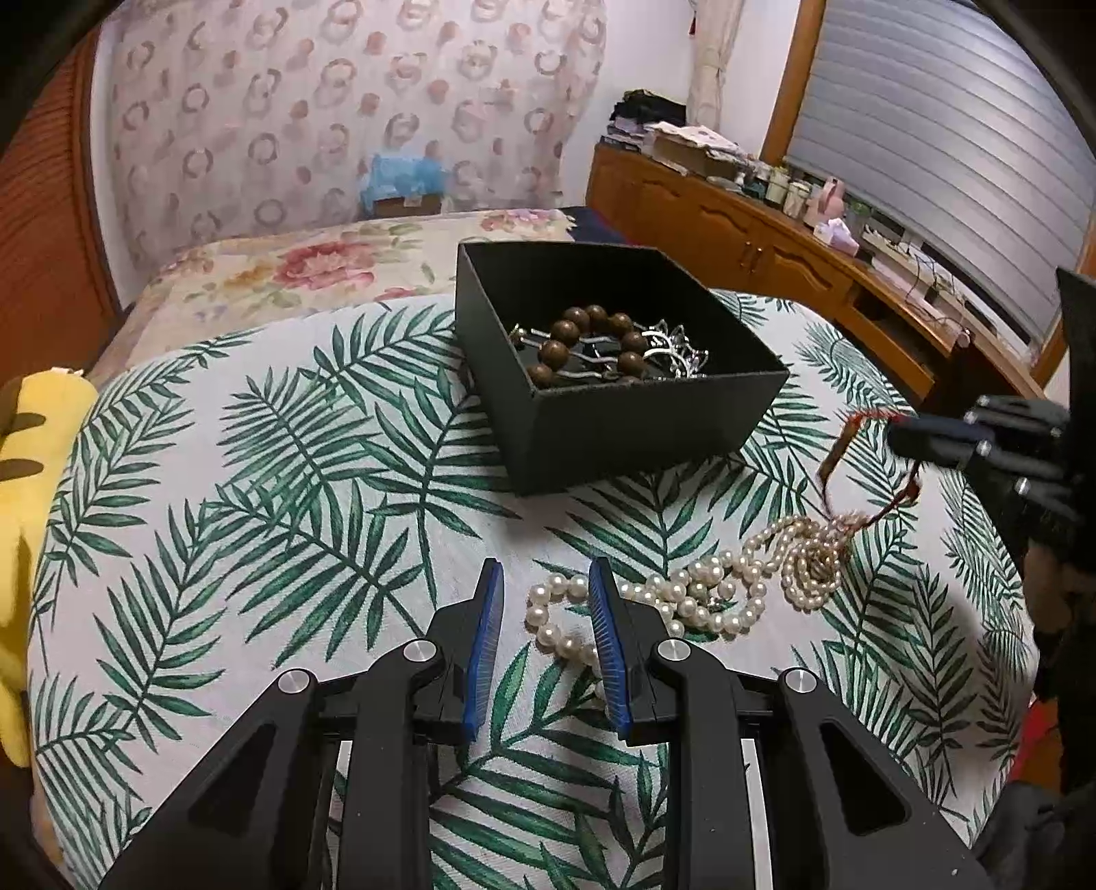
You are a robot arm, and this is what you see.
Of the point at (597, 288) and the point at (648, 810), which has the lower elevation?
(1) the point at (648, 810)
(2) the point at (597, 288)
1
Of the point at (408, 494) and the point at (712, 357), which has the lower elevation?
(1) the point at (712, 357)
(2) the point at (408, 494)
2
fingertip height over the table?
1.9 cm
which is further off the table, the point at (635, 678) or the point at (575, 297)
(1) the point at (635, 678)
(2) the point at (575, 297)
1
